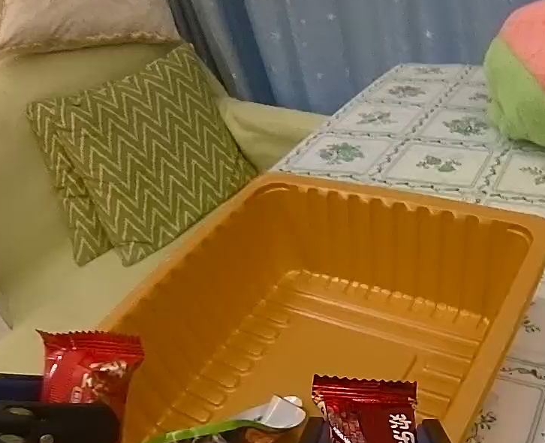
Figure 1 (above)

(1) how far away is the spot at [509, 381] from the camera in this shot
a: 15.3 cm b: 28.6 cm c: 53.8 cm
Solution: b
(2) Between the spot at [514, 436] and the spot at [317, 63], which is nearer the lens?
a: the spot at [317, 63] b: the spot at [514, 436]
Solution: b
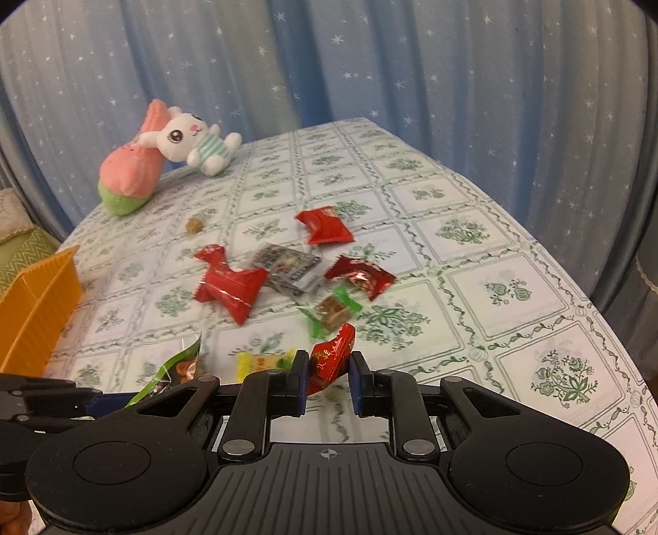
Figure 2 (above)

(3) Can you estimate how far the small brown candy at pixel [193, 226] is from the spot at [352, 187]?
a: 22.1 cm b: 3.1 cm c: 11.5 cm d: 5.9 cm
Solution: a
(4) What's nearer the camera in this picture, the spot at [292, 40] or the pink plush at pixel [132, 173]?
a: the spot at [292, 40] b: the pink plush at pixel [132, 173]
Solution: b
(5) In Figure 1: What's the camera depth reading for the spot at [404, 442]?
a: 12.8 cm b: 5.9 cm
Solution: a
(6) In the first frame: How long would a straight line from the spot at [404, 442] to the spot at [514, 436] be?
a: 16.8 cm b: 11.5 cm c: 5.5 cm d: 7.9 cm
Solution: a
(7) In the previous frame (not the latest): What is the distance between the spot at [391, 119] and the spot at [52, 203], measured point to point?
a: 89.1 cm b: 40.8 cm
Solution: a
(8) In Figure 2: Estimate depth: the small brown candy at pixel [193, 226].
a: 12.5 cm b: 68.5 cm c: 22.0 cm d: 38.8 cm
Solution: d
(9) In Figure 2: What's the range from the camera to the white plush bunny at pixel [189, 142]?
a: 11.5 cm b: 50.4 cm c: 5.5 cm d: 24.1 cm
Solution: b
